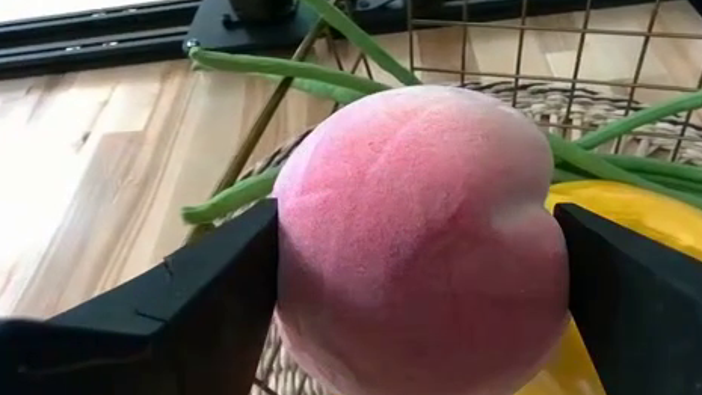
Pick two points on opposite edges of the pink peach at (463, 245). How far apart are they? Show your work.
Actual size ≈ 5.4 cm
Edge pixels: (279, 250), (565, 243)
Apparent size = √((565 − 279)² + (250 − 243)²) = 286 px
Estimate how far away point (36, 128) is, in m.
0.404
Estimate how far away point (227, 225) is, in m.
0.089
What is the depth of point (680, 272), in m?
0.072
